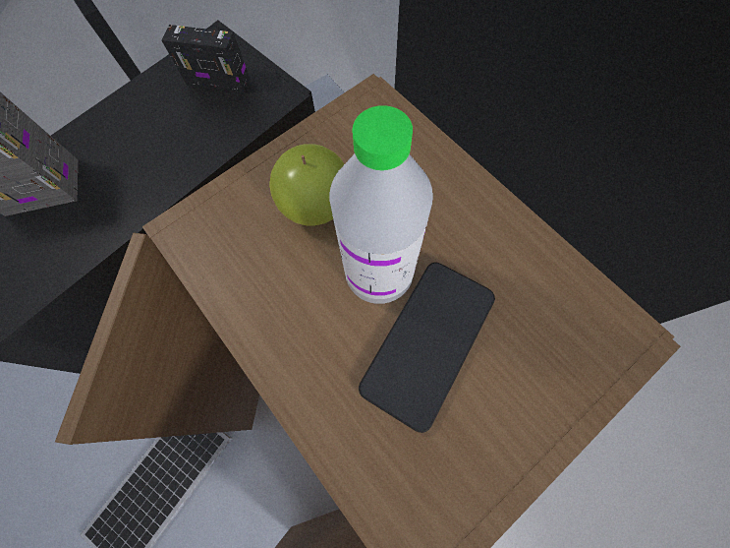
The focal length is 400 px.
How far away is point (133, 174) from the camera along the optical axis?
0.51 m

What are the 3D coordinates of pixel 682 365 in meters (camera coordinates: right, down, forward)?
(1.170, 0.337, 1.479)

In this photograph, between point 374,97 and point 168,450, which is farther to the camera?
point 168,450

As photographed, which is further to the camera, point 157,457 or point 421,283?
point 157,457

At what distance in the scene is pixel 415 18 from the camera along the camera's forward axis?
44.32 inches

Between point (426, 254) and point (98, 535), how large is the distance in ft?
2.84

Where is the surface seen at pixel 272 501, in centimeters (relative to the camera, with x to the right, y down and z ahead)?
(-18.4, 45.3, 79.9)

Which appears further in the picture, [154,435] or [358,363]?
[154,435]

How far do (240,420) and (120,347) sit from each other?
1.398 feet

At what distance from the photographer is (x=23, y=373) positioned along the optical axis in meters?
0.90

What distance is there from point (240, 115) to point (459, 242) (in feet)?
1.15

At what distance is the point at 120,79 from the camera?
6.663 ft

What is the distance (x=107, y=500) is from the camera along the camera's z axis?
79.6 centimetres

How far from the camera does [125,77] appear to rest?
2035mm

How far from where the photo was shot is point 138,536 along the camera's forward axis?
770 millimetres

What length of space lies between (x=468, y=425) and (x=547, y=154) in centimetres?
87.3

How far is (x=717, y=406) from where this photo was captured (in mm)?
1428
